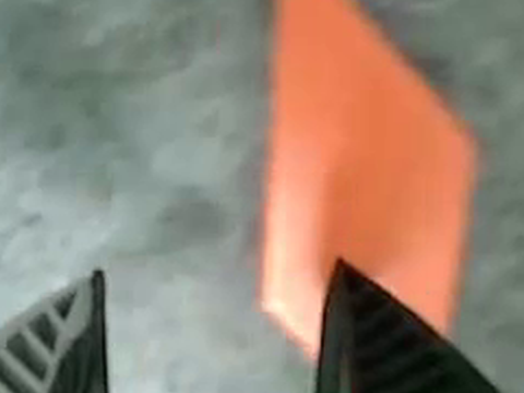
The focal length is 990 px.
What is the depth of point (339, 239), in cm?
12.8
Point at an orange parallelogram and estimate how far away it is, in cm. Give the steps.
Pixel: (359, 151)
Edges: (267, 147), (474, 158)
Size in the image = sqrt((474 - 267)**2 + (158 - 147)**2) = 207 px
Real size ~ 2.7 cm
Depth = focal length * real size / size in the image = 990 * 2.7 / 207 = 12.9 cm
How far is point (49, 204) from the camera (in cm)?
12.6
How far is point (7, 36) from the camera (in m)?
0.120
